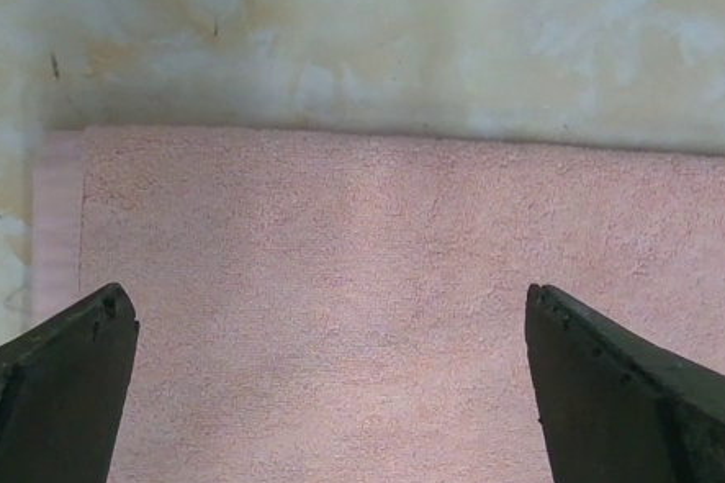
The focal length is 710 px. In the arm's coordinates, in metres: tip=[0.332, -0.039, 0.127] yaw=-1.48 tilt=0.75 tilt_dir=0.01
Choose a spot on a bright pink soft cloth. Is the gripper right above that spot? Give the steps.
Bright pink soft cloth: pixel (324, 257)
Spot straight below the gripper: (305, 228)
Gap right in the image ≈ 0.007 m
Gap up in the image ≈ -0.012 m
Image right, in the arm's axes = (cos(yaw), sin(yaw)) = (cos(-1.48), sin(-1.48)) = (0.091, -0.996)
Image up, in the arm's axes = (-sin(yaw), cos(yaw)) = (0.996, 0.091)
Move = gap right · image right + gap up · image up = 0.007 · (0.091, -0.996) + (-0.012) · (0.996, 0.091) = (-0.011, -0.008) m
Goal = tip + move = (0.332, -0.039) + (-0.011, -0.008) = (0.321, -0.047) m
Length of the move = √((-0.011)² + (-0.008)²) = 0.014 m
Lined up (within 0.02 m)? 0.014 < 0.02, so yes
